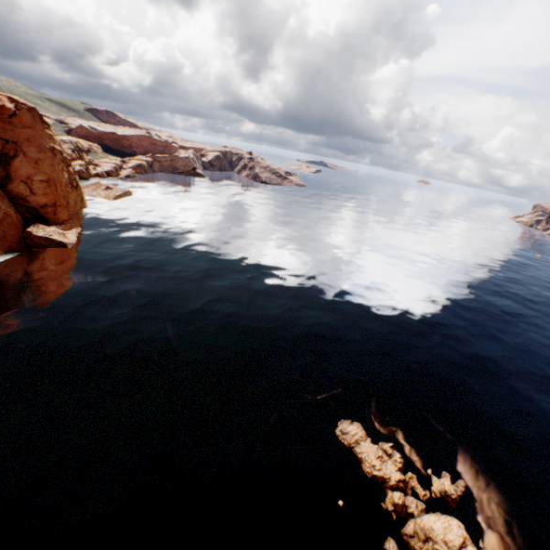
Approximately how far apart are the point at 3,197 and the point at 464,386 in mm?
64760

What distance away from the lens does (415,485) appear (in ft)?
70.2

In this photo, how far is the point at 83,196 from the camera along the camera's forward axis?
207ft

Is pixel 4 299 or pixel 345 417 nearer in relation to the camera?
pixel 345 417

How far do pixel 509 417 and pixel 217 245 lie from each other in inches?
1913

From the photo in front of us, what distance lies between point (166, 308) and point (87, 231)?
1138 inches

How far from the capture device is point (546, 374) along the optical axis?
36755 millimetres

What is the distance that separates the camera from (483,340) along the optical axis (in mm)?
41830

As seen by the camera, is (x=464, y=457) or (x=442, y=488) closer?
(x=442, y=488)

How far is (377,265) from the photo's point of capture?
62.6 metres

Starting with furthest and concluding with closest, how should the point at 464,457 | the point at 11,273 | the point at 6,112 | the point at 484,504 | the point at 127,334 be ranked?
the point at 6,112 → the point at 11,273 → the point at 127,334 → the point at 464,457 → the point at 484,504

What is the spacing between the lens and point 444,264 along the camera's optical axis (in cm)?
7097

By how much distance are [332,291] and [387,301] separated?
30.1ft

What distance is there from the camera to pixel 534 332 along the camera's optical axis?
46.8 m

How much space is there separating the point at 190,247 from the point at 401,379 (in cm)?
4022

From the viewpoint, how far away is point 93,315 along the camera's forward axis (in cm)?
3286

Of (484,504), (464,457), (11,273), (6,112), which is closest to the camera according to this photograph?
(484,504)

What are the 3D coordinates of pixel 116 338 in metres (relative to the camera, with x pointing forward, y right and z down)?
(30.18, -15.97, 6.42)

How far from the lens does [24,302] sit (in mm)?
32966

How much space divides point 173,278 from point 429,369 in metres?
35.4

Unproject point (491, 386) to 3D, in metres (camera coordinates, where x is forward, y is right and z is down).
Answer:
(32.98, 24.26, 12.51)

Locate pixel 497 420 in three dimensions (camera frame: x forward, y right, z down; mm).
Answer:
(28552, 21548, 14065)
